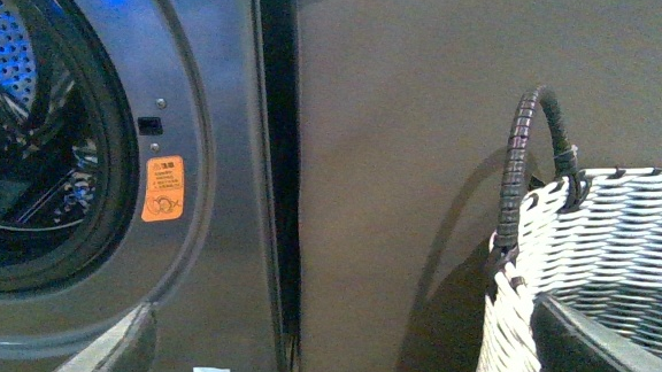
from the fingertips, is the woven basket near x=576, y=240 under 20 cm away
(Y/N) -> N.
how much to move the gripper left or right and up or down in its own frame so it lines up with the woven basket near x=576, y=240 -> Right: 22.4 cm, down: 14.4 cm.
